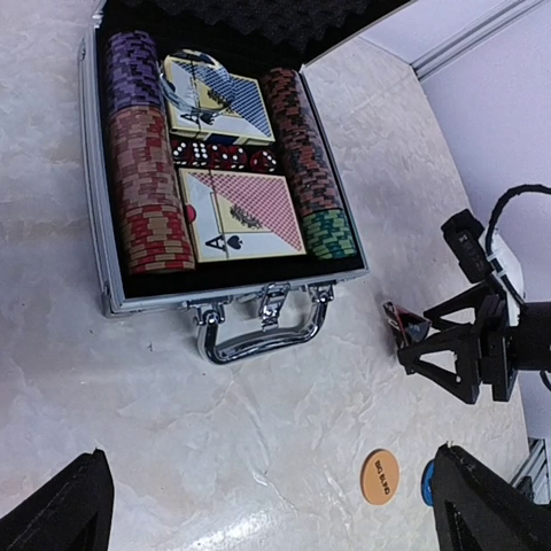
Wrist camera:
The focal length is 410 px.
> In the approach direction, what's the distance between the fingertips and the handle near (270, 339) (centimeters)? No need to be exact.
17 cm
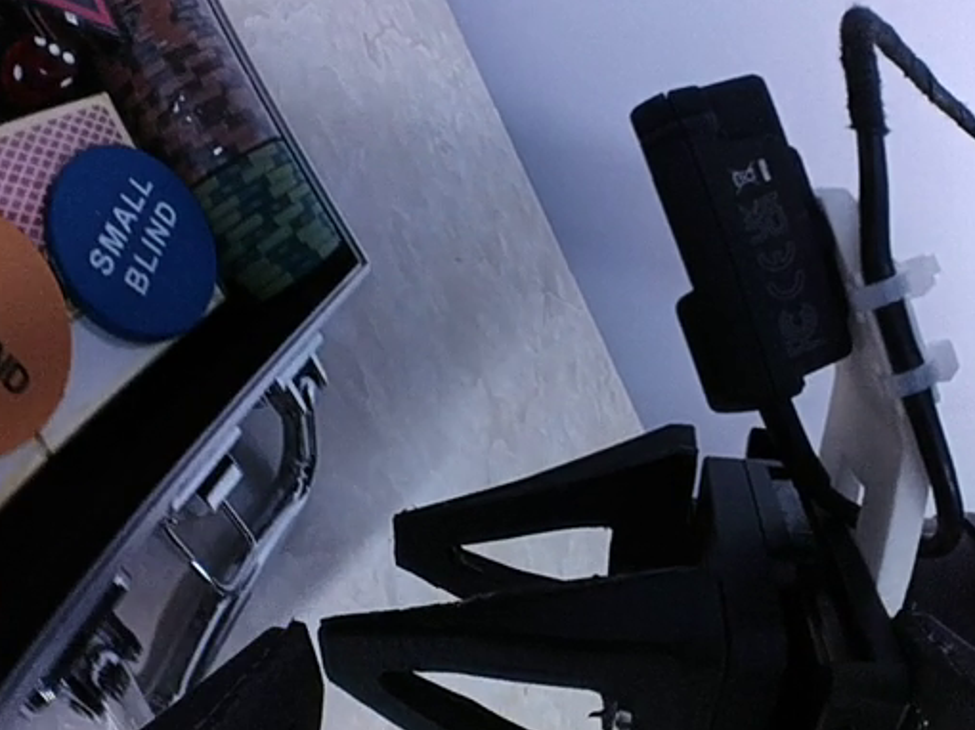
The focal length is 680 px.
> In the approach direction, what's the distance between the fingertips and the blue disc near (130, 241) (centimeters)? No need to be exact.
5 cm
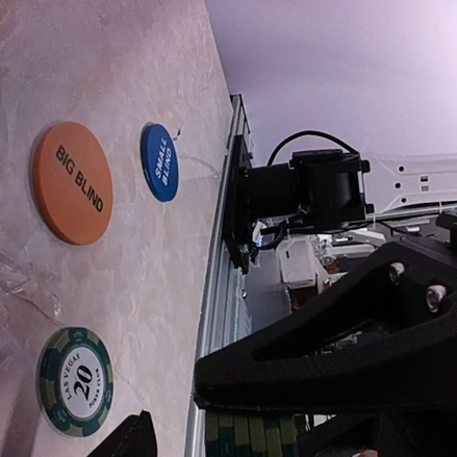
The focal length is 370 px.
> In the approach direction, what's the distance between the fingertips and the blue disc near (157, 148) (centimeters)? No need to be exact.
15 cm
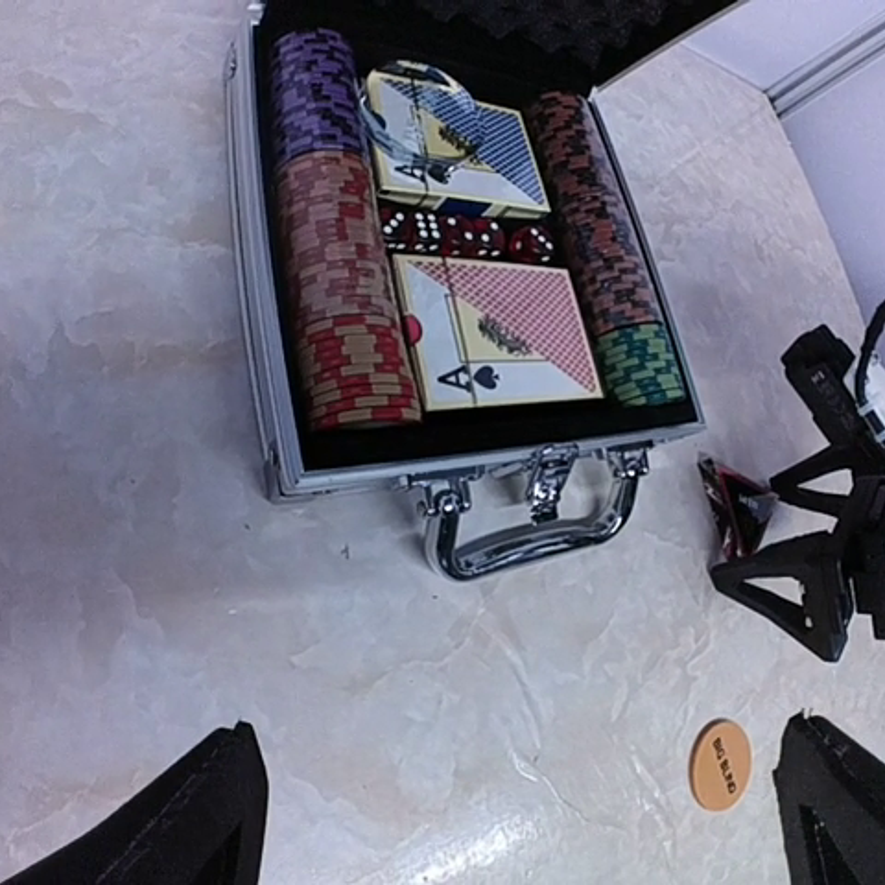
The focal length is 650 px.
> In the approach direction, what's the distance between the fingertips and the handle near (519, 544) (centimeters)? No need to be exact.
15 cm
